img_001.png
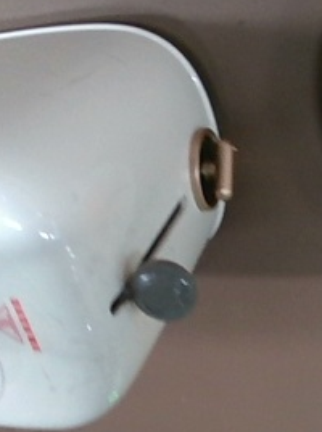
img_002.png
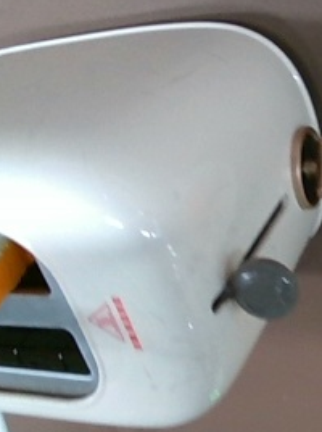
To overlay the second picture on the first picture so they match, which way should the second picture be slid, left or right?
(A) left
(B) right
A

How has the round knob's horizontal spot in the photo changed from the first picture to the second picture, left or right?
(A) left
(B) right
B

